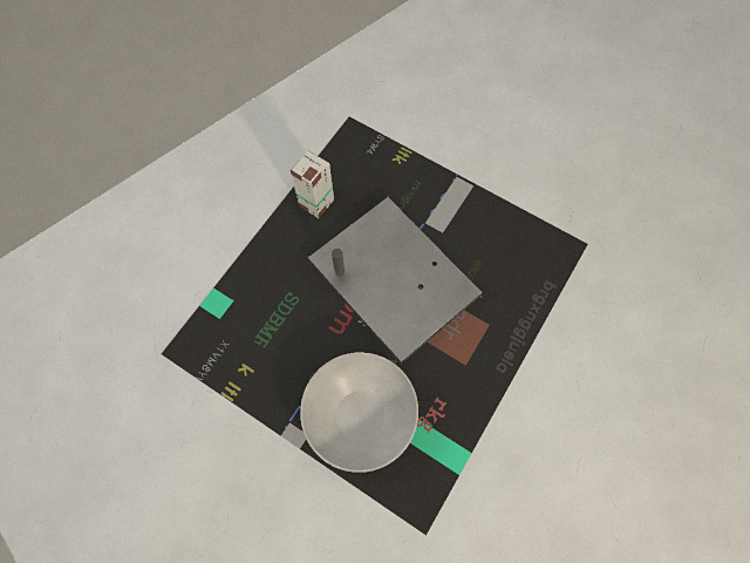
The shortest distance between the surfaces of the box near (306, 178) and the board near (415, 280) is 3.0 cm.
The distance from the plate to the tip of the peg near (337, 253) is 4.0 cm.
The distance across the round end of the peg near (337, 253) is 1.0 cm.
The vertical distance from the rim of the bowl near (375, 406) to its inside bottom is 2.8 cm.
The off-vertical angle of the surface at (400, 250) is 90 deg.
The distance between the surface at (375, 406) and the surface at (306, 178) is 20.8 cm.
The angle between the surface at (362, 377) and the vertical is 54 deg.
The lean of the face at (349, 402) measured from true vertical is 89 deg.
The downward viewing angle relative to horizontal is 69 deg.
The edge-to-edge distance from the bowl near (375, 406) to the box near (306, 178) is 14.7 cm.
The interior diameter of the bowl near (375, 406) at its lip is 9.3 cm.
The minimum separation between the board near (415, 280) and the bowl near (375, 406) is 1.6 cm.
